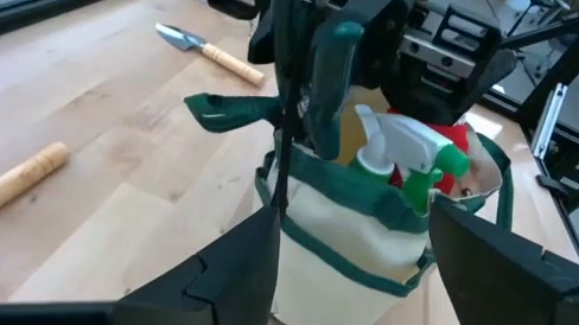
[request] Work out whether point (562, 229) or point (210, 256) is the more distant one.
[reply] point (562, 229)
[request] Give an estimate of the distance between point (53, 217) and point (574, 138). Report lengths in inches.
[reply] 35.8 inches
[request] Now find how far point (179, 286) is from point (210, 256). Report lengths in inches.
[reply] 0.5 inches
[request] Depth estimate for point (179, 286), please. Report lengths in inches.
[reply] 2.5 inches
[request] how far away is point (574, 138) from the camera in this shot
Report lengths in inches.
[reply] 30.1 inches
